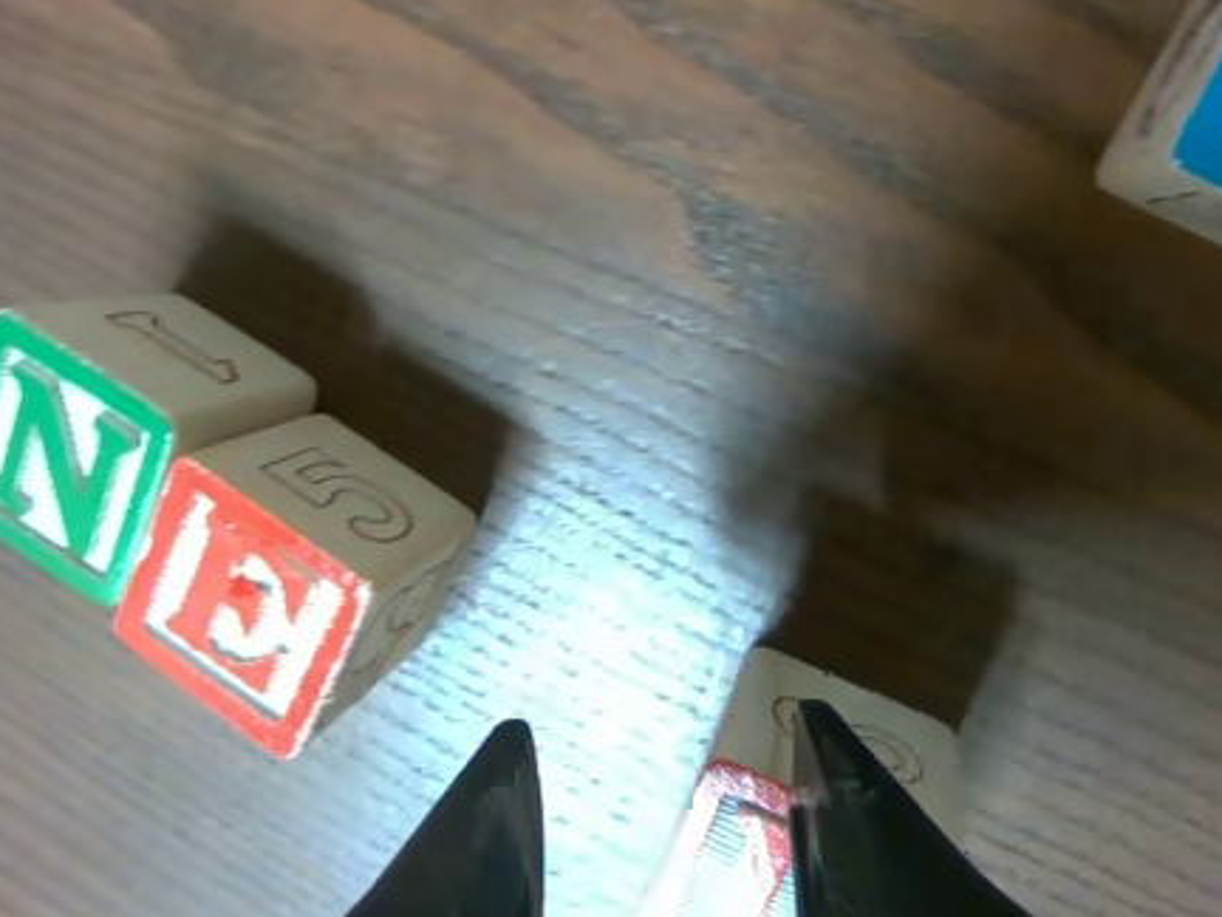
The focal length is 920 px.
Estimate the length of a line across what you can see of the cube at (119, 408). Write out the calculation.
Physical size ≈ 4.1 cm
Edge pixels: (24, 552), (190, 303)
Size in the image = sqrt((190 - 24)^2 + (552 - 303)^2) = 299 px
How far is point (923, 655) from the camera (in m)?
0.122
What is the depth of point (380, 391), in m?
0.135
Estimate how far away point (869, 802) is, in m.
0.071
